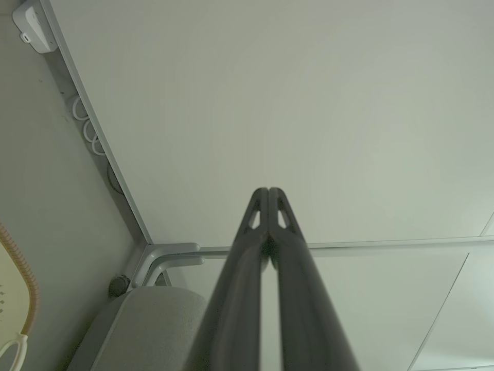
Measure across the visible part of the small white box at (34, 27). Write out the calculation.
Physical size ~ 5.7 cm
Endpoints: (21, 33), (48, 22)
Size in pixels = sqrt((48 - 21)**2 + (33 - 22)**2) = 29 px
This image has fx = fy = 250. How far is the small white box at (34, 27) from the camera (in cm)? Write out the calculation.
Distance = focal length * physical size / size in pixels = 250 * 5.7 / 29 = 49.1 cm
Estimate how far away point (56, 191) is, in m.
0.590
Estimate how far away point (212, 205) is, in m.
0.791
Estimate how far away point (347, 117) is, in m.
0.634
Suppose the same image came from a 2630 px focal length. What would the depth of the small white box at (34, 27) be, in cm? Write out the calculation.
Distance = focal length * physical size / size in pixels = 2630 * 5.7 / 29 = 516.9 cm
